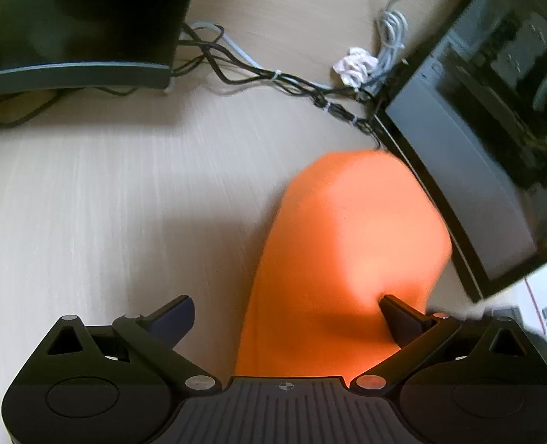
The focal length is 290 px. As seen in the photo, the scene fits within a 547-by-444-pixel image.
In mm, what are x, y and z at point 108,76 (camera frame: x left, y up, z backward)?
(108, 95, -148)

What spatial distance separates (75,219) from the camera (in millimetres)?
192

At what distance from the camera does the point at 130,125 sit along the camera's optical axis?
0.265 metres

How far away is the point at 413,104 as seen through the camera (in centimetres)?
41.2

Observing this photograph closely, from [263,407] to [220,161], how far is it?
258 millimetres

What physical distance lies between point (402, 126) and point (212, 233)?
374 mm

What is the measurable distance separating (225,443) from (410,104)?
0.503 m

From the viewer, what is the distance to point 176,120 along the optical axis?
0.293 meters

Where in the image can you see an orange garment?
(346, 252)

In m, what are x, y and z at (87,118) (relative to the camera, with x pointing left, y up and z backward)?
(0.198, 0.110, -0.245)

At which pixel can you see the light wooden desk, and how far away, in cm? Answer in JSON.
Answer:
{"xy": [110, 213], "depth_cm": 20.8}

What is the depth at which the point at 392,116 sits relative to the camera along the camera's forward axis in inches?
17.67

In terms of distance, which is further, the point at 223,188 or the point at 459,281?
the point at 459,281

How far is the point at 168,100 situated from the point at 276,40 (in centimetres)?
19.6

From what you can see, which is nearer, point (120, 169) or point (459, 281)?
point (120, 169)

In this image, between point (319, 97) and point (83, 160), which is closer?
point (83, 160)

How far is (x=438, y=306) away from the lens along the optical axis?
0.305 m

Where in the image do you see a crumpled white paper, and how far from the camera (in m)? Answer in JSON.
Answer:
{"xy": [354, 65], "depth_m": 0.427}

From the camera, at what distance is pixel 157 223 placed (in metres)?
0.221

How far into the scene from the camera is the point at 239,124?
0.331 meters
